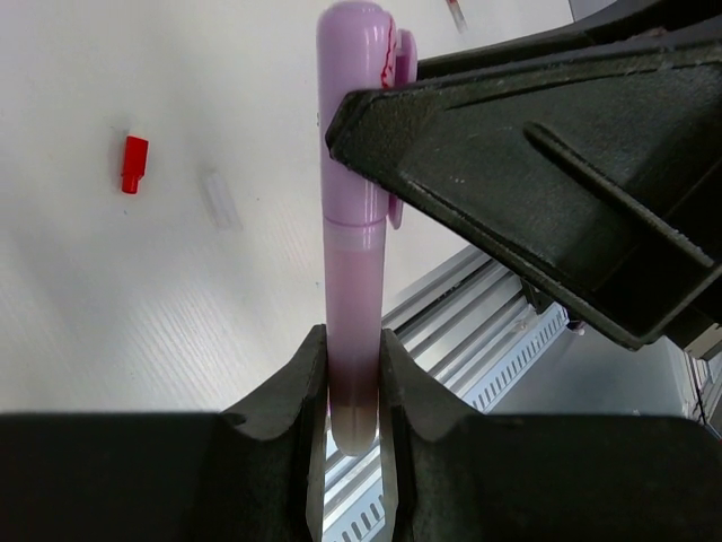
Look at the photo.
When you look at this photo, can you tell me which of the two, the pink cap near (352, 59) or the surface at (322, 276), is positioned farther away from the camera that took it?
the surface at (322, 276)
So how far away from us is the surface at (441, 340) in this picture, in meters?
0.440 meters
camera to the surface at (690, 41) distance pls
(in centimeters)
7.4 centimeters
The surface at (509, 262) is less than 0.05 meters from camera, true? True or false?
false
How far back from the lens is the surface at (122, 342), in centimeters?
26.9 centimeters
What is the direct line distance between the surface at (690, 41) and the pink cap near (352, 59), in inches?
2.3 inches
